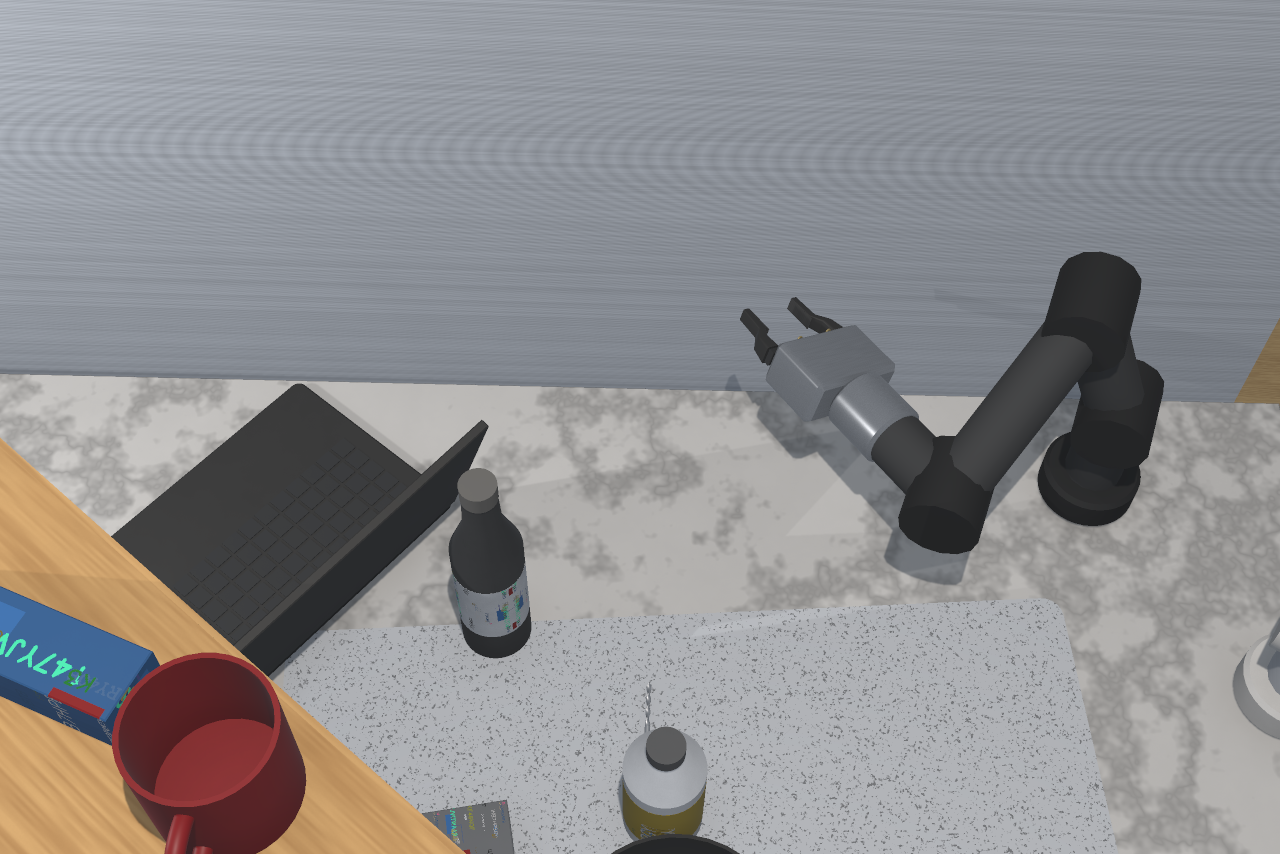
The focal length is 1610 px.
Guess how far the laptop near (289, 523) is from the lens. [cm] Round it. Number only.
144
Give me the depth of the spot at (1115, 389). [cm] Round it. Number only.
133
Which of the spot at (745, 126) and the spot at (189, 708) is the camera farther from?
spot at (745, 126)
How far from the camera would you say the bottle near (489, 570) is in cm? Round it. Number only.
126
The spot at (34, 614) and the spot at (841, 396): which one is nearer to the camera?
spot at (34, 614)
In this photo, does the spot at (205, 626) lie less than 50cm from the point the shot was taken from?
no
